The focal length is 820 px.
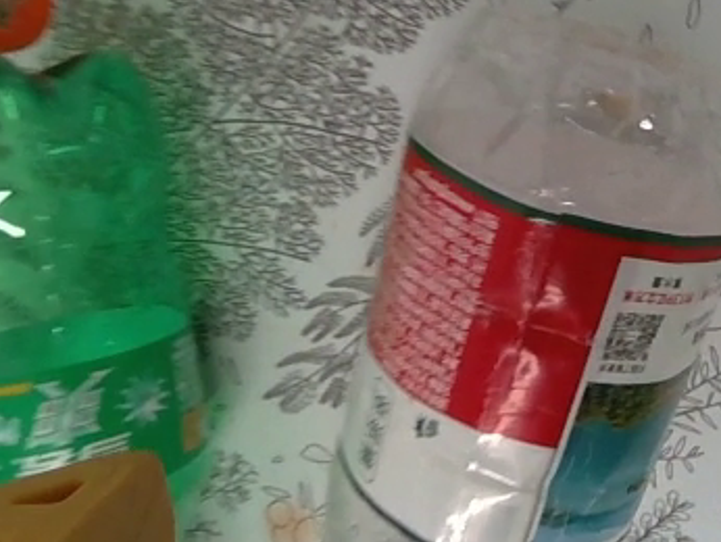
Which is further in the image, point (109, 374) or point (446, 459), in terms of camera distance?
point (109, 374)

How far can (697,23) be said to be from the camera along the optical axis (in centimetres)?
16.9

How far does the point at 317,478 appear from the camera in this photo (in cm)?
23.0

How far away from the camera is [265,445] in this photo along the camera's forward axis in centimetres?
23.4

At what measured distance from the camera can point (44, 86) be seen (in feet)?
0.616

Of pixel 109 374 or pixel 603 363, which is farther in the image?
pixel 109 374

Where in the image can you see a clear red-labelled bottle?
(530,322)

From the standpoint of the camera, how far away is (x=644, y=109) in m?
0.116

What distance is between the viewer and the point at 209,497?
0.245 meters

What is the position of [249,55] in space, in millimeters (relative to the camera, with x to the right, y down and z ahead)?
(-28, -56, 213)

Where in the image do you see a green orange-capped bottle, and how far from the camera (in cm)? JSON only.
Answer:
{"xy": [30, 259], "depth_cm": 18.5}

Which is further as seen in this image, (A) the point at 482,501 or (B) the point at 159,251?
(B) the point at 159,251

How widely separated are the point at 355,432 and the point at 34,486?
0.077 metres

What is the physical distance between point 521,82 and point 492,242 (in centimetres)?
2.5

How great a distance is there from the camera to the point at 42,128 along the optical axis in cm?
18.6

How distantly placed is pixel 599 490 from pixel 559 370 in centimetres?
2.6

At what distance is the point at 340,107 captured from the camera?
0.676ft

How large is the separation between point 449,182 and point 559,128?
2.0cm

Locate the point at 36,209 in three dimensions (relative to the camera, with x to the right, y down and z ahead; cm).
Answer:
(-6.9, -1.4, 18.6)
